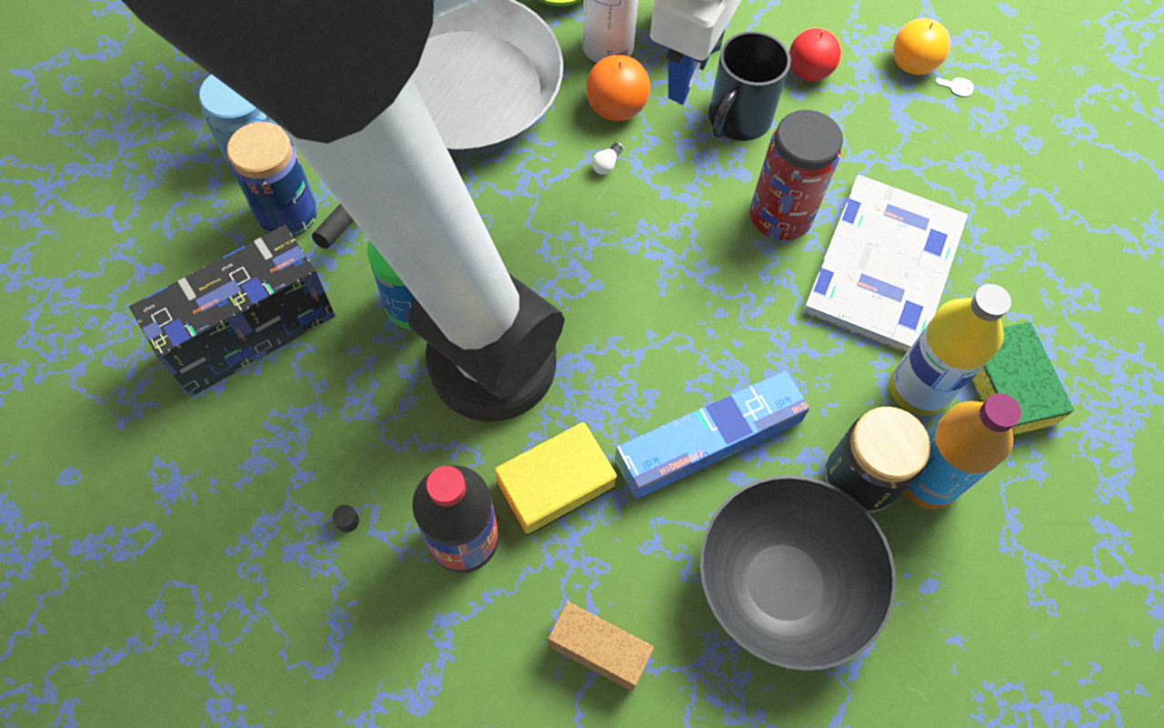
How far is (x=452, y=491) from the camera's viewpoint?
2.561 feet

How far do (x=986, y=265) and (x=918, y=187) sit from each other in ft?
0.397

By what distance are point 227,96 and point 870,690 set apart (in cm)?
87.4

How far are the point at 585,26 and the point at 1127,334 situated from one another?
0.700m

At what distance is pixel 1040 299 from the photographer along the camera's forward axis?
3.483 ft

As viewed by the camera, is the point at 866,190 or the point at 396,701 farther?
the point at 866,190

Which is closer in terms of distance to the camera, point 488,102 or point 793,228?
point 793,228

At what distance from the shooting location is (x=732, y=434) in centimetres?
94.6

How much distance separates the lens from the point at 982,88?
118.8cm

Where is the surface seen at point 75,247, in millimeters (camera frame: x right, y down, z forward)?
(-556, -127, 1062)

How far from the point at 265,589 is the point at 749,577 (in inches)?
17.96

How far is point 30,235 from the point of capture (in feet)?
3.504

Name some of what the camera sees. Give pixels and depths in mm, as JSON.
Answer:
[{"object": "book", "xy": [886, 264], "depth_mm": 1057}, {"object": "mug", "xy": [745, 98], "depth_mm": 1081}]

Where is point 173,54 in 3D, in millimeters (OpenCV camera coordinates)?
(-499, -378, 1183)

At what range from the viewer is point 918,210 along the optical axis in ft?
3.572

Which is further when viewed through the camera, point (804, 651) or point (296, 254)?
point (296, 254)

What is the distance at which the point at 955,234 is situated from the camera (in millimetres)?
1076

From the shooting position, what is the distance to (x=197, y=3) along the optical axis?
1.370 feet
